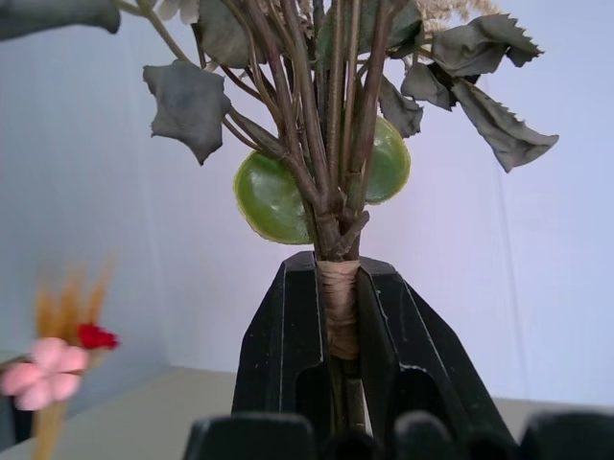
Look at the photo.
> What is the range offset of the spot at pixel x=493, y=101 behind the spot at pixel x=342, y=373? No need to be exact.
around 1 inch
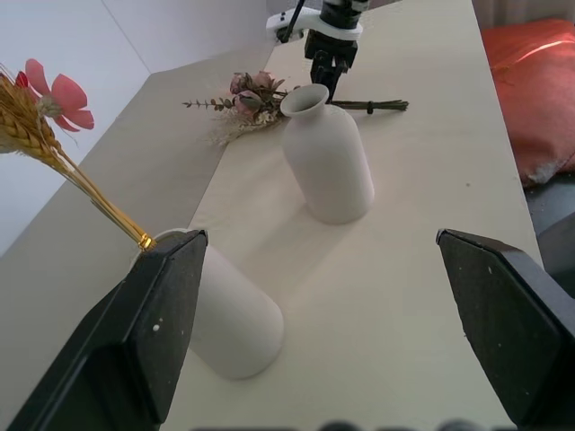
> What is the range offset of the spot at pixel x=393, y=256 behind the spot at pixel x=559, y=399? No need to be exact.
around 11 inches
